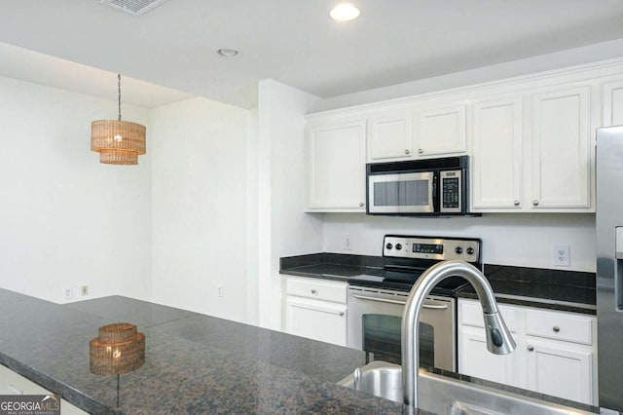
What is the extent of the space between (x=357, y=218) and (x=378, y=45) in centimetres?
150

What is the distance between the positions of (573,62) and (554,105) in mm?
435

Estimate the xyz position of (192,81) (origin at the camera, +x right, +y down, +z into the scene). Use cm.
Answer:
(-91, -96, 336)

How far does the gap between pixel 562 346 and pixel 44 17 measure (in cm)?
313

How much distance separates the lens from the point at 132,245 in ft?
17.2

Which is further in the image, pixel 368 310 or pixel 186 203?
pixel 186 203

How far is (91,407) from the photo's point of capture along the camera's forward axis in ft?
2.17

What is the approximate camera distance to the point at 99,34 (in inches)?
97.1

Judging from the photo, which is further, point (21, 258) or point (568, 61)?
point (21, 258)

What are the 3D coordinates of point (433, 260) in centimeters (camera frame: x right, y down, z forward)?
(87, 38, 314)

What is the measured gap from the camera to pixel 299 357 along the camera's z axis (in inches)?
50.5

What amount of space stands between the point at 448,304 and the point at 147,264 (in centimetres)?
399

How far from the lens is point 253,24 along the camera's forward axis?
2344 mm

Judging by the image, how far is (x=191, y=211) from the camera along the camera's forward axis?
496 centimetres

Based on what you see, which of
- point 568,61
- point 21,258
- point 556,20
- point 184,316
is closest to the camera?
point 184,316

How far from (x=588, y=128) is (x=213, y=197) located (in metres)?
3.47

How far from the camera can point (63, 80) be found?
14.1ft

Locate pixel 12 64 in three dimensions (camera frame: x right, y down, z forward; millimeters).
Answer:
(-2611, -1244, 3834)

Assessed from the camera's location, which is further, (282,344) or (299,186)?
(299,186)

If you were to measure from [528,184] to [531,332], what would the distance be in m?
0.85

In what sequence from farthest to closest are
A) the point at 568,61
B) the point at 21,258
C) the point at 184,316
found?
the point at 21,258 → the point at 568,61 → the point at 184,316

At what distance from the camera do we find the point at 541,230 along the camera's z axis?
2826mm

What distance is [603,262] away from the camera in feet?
6.74
